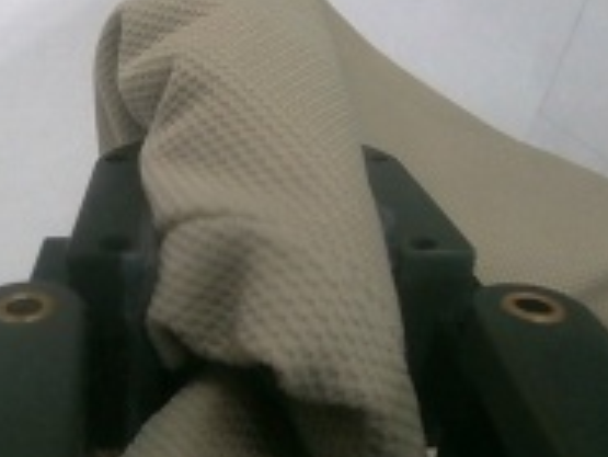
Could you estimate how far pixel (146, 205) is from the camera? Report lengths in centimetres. 9 cm.
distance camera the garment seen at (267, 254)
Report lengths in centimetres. 8 cm.
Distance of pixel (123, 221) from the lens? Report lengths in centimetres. 9 cm.
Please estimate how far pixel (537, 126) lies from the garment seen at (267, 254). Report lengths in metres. 0.18 m.
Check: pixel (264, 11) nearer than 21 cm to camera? Yes.
